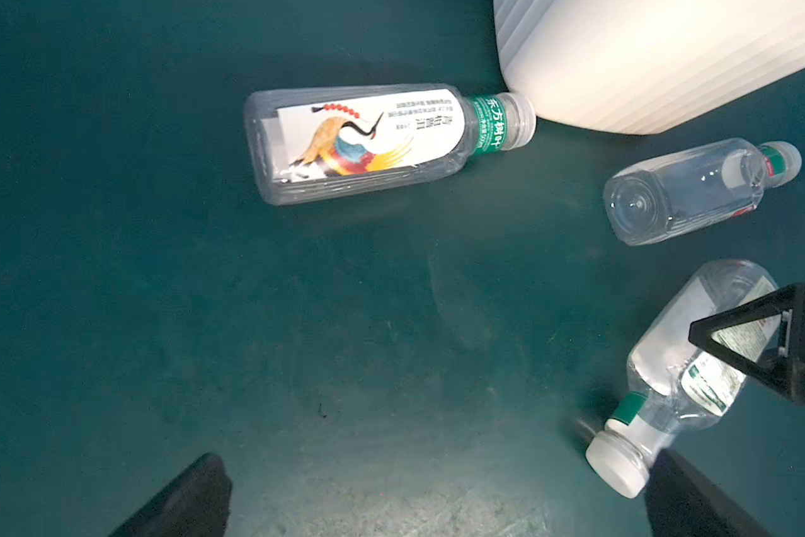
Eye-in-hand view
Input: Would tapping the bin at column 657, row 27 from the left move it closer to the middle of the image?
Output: No
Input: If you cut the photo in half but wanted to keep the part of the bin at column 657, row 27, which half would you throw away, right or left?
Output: Left
